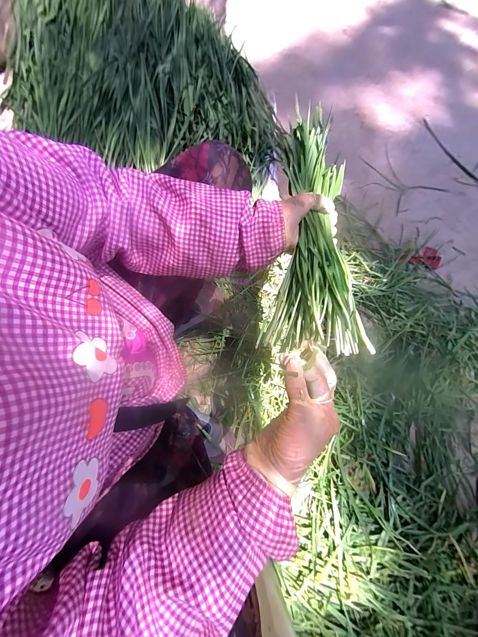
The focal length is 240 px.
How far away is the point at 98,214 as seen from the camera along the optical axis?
0.257m

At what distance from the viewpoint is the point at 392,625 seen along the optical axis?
499 millimetres

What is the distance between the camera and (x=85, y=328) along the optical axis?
0.216m

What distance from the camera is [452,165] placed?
820 mm

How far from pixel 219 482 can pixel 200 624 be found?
10.2cm

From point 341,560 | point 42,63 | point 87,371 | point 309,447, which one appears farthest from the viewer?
point 42,63

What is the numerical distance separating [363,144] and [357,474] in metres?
1.014

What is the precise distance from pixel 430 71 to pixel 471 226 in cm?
67.6

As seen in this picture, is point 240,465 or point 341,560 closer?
point 240,465

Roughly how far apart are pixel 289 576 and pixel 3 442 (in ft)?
2.209

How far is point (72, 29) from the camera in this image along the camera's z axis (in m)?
0.572

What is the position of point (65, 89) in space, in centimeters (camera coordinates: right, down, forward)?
(-39.9, -52.7, 56.2)

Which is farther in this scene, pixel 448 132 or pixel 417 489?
pixel 448 132

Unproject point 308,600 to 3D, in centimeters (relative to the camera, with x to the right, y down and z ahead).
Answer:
(14.2, 57.2, 49.7)

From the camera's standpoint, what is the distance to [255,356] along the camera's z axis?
60.8 cm

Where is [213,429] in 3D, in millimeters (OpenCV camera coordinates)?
(-58, 258, 570)

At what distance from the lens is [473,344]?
642mm

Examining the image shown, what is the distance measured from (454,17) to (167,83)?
1329mm

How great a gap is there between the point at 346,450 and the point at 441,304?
48.5cm

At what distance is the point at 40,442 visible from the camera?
14.9cm

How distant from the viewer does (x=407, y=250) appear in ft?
2.381

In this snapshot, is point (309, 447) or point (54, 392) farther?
point (309, 447)

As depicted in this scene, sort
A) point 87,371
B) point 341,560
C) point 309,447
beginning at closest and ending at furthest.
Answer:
point 87,371
point 309,447
point 341,560
